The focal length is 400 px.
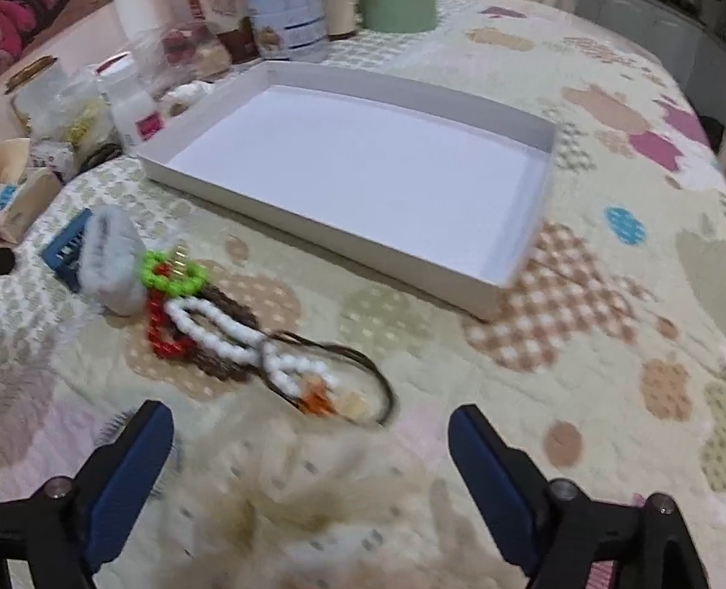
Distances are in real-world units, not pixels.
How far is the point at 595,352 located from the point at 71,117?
22.56 inches

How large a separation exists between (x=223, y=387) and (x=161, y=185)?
223mm

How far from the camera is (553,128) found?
0.301 metres

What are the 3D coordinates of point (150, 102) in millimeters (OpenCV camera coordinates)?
(-216, -206, 332)

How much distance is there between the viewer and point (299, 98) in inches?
15.55

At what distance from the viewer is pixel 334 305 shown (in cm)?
23.9

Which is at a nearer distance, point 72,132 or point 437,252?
point 437,252

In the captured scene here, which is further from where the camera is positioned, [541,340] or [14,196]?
[14,196]

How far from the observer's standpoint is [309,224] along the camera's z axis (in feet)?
0.801

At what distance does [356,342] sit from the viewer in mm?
224

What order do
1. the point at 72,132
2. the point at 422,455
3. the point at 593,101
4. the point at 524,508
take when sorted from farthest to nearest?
the point at 593,101 > the point at 72,132 > the point at 422,455 > the point at 524,508

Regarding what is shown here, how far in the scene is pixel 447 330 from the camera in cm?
22.6

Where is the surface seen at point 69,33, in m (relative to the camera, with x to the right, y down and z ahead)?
(-0.394, -0.379, 0.342)

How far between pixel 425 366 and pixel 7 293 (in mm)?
379

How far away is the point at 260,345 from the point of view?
0.670 ft

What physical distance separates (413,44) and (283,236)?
41.2 centimetres

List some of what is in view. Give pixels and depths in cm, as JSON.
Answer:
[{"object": "grey fluffy scrunchie", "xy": [111, 267], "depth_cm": 21.7}, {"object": "cream gauzy scrunchie", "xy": [299, 529], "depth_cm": 14.6}, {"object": "shallow white box", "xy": [363, 171], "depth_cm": 30.9}]

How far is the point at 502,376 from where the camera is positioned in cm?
20.8
